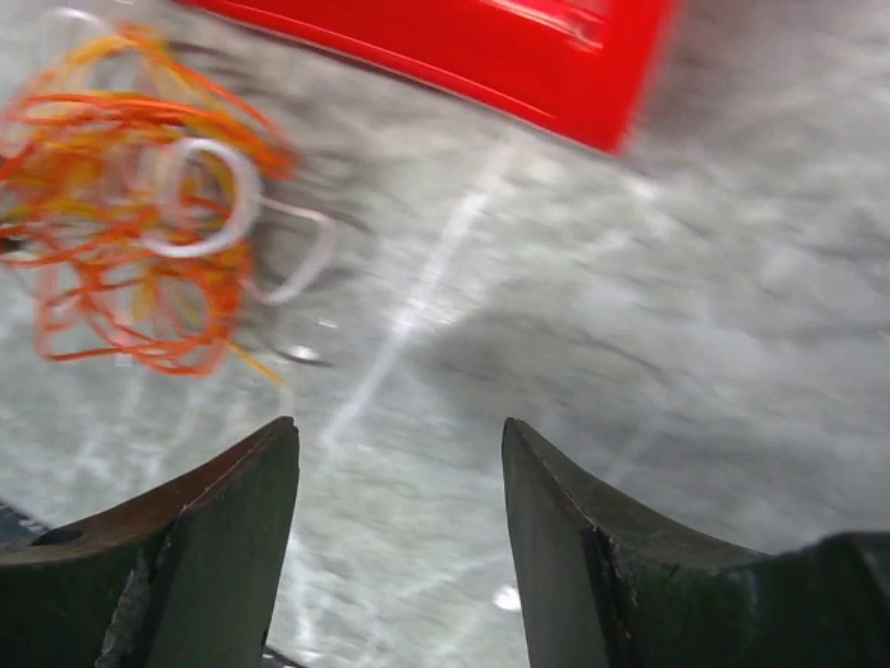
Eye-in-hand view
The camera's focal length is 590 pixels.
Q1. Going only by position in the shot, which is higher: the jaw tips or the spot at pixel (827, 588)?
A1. the jaw tips

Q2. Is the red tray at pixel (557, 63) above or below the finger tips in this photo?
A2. above

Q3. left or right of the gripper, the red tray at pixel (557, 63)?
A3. right

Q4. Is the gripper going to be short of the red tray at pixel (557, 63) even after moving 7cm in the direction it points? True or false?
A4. false

